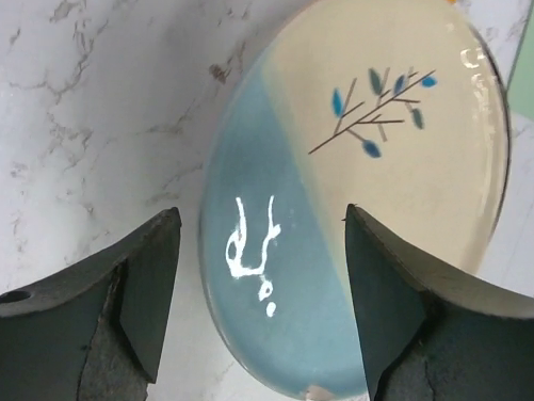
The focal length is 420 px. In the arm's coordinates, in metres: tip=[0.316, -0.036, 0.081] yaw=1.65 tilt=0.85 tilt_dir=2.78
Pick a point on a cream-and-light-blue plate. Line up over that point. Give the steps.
Cream-and-light-blue plate: pixel (370, 107)
Going straight down, the gripper lands at: (239, 207)
Error right in the image ≈ 0.070 m
Error up in the image ≈ 0.040 m
Image right, in the arm's axes = (cos(yaw), sin(yaw)) = (cos(1.65), sin(1.65)) = (-0.079, 0.997)
Image up, in the arm's axes = (-sin(yaw), cos(yaw)) = (-0.997, -0.079)
Move = error right × image right + error up × image up = 0.070 × (-0.079, 0.997) + 0.040 × (-0.997, -0.079) = (-0.045, 0.067) m
Target = tip + move = (0.316, -0.036) + (-0.045, 0.067) = (0.271, 0.031) m
Distance to move = √((-0.045)² + 0.067²) = 0.081 m
Lined up to begin with (within 0.02 m)? 0.081 ≥ 0.02, so no
